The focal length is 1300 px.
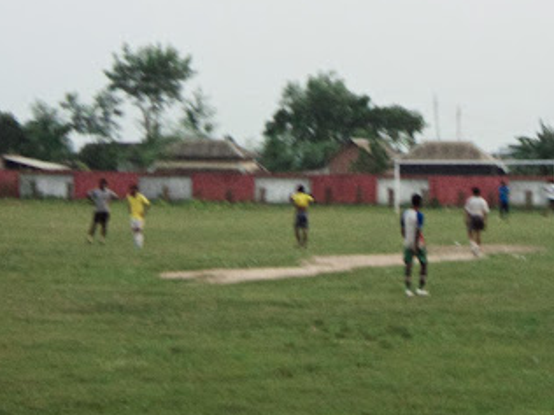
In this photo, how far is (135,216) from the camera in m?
33.8

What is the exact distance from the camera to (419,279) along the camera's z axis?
926 inches

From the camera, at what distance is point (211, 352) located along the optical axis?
15249 mm

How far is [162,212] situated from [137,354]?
153 feet

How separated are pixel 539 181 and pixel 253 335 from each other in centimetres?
5507

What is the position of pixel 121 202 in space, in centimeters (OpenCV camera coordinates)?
(-868, -30, 7380)

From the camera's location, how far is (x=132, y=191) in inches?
1347

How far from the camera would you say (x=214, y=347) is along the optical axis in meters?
15.7

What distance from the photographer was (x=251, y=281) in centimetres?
2481

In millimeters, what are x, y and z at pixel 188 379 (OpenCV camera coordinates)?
(-897, 1753, 13380)

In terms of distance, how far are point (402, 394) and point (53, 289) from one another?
1140cm

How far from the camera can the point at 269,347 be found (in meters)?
15.7

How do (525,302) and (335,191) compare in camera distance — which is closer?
(525,302)

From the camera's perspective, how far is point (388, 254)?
3253 cm

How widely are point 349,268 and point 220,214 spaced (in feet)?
108

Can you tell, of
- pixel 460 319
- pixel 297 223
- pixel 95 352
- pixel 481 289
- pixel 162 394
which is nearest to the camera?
pixel 162 394

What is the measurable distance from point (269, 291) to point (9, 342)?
24.1 feet

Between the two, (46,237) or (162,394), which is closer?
(162,394)

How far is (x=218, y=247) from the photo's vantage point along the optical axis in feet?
114

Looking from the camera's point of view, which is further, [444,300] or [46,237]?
[46,237]

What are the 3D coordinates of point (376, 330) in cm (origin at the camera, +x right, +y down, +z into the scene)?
(133, 165, 1743)

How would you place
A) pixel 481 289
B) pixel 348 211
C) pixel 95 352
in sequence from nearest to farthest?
pixel 95 352, pixel 481 289, pixel 348 211

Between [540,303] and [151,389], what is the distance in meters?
9.79
